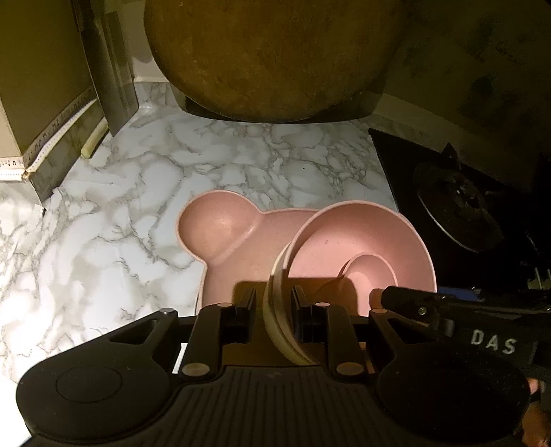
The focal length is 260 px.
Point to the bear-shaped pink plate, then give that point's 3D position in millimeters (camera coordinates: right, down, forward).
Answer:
(220, 234), at (-48, 10, 226)

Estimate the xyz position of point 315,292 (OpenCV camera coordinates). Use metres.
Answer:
(0.027, 0.047, 0.173)

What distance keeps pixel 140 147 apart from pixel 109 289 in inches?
8.57

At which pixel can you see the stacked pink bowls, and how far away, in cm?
(361, 248), 18.2 cm

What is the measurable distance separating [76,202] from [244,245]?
231mm

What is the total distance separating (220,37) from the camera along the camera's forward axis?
0.279 metres

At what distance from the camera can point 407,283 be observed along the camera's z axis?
168 mm

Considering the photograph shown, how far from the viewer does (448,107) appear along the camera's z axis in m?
0.504

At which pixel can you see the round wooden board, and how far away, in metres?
(273, 52), 0.315 metres

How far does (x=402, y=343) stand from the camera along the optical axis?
0.220ft

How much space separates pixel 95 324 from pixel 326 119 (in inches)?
18.89

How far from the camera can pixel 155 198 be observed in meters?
0.290

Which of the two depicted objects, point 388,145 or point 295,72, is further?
point 388,145

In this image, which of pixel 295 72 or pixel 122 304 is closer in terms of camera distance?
pixel 122 304

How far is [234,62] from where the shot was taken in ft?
1.039

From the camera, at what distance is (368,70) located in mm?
363

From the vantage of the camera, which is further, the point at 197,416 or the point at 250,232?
the point at 250,232

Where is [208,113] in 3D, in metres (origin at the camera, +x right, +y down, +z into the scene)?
(-0.111, -0.184, 0.402)

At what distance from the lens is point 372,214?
0.535 ft

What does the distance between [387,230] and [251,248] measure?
0.117 metres
